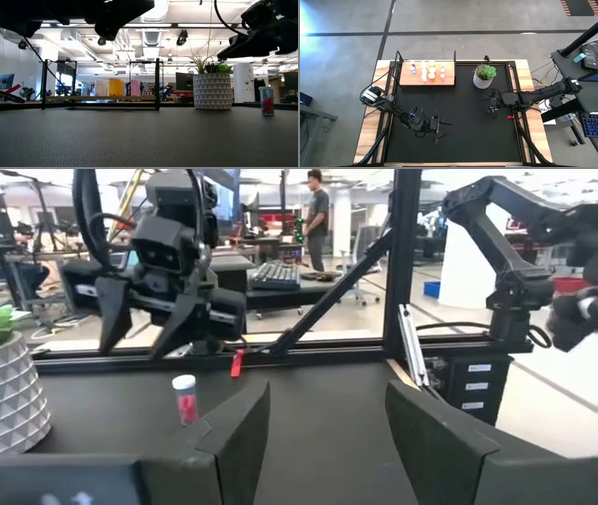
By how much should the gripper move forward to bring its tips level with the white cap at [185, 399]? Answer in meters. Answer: 0.231 m
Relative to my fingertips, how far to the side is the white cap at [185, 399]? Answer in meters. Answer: Left: 0.156 m
